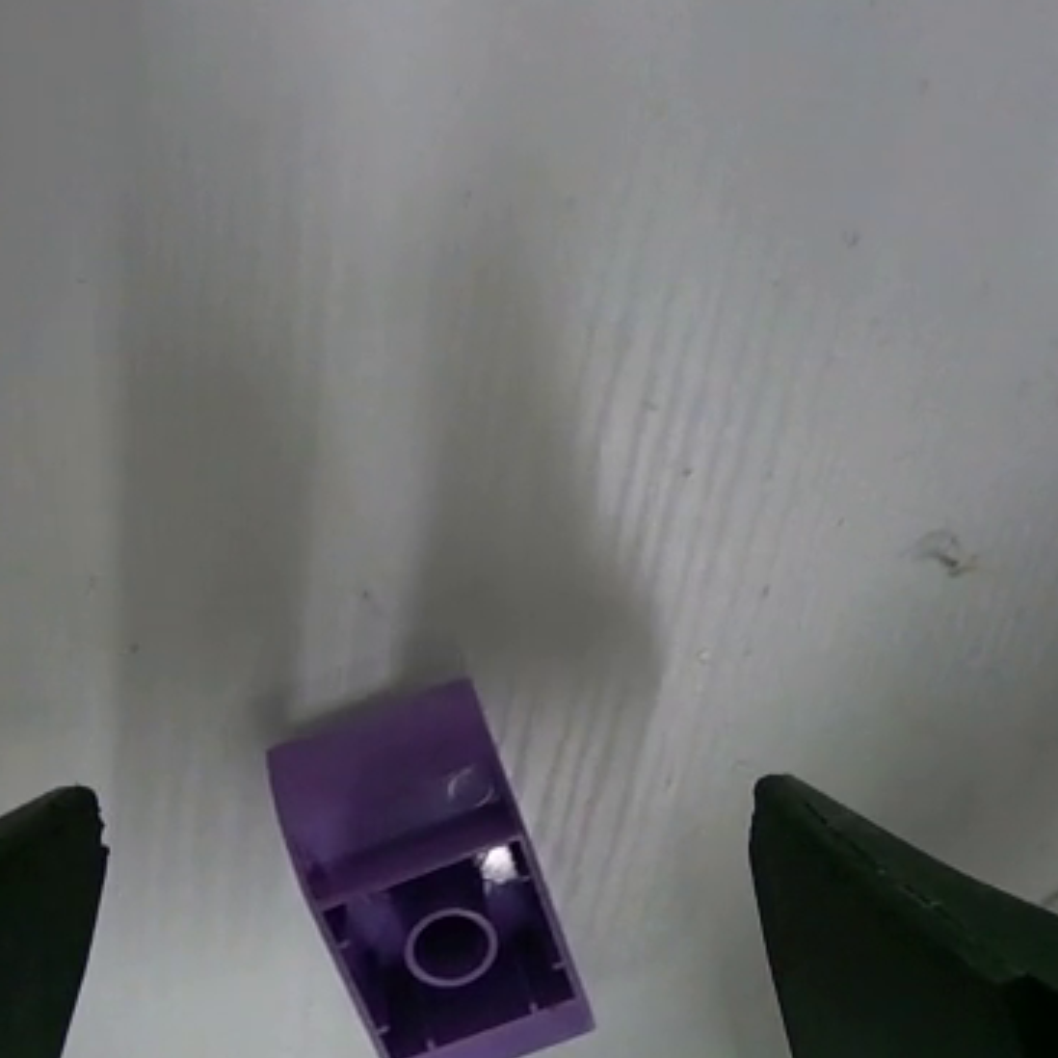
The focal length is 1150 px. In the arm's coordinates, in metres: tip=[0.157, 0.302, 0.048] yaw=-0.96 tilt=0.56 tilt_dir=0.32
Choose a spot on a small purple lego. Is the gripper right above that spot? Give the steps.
Small purple lego: at (397, 810)
Going straight down, the gripper lands at: (418, 787)
Gap right in the picture ≈ -0.003 m
Gap up in the picture ≈ -0.003 m
Picture right, in the arm's axes = (cos(yaw), sin(yaw)) = (cos(-0.96), sin(-0.96)) = (0.574, -0.819)
Picture up, in the arm's axes = (-sin(yaw), cos(yaw)) = (0.819, 0.574)
Move = gap right × picture right + gap up × picture up = -0.003 × (0.574, -0.819) + (-0.003) × (0.819, 0.574) = (-0.004, 0.001) m
Goal = tip + move = (0.157, 0.302) + (-0.004, 0.001) = (0.153, 0.303) m
Length of the move = √((-0.004)² + 0.001²) = 0.004 m
Lined up (within 0.02 m)? 0.004 < 0.02, so yes
